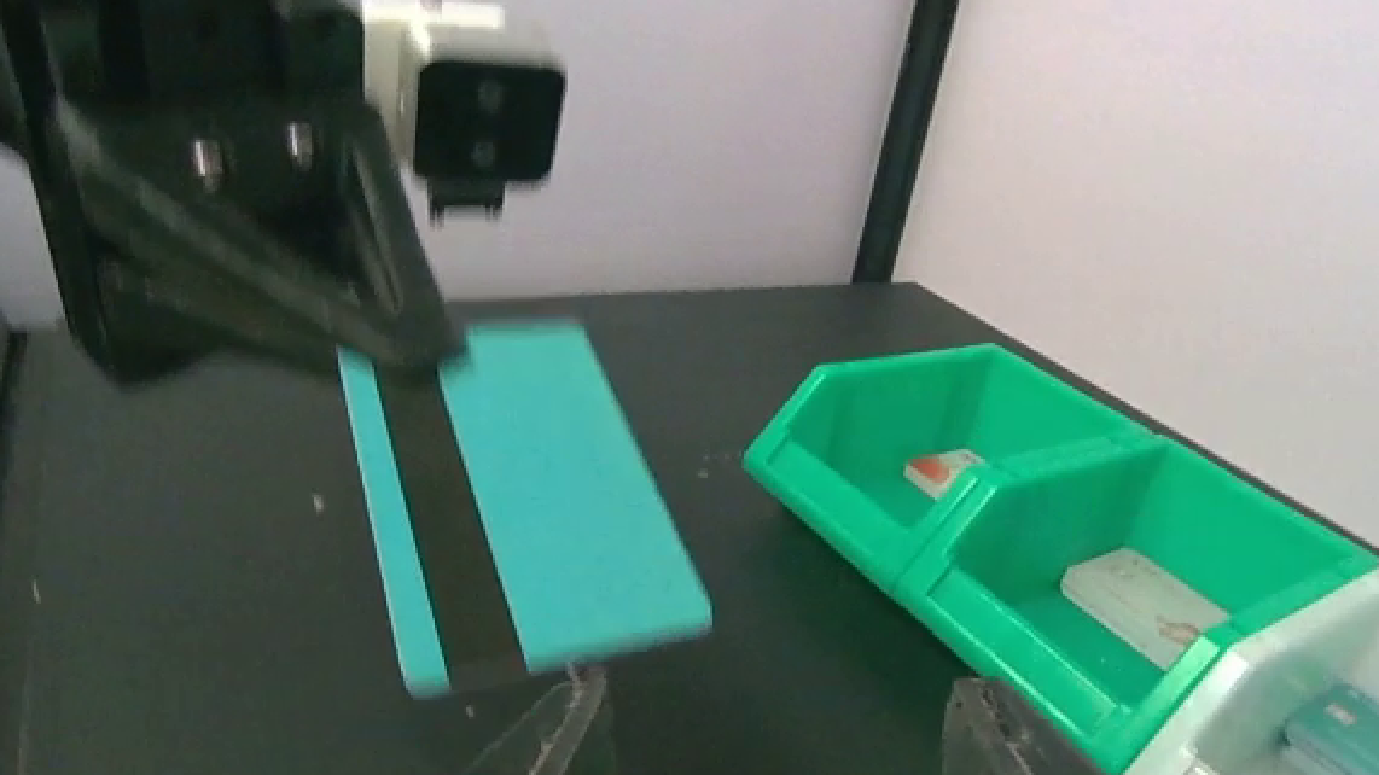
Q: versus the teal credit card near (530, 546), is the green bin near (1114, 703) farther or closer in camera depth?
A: farther
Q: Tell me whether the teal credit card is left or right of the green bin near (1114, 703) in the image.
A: left
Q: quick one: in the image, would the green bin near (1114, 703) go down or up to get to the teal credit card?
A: up
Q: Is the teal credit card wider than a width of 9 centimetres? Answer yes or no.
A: no
